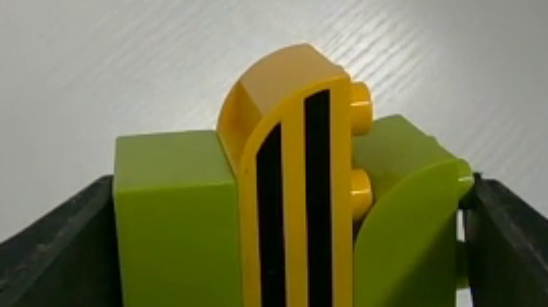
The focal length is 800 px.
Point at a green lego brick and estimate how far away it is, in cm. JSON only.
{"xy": [174, 179], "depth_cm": 12.6}
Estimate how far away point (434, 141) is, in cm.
14.2
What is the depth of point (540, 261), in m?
0.10
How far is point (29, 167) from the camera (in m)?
0.30
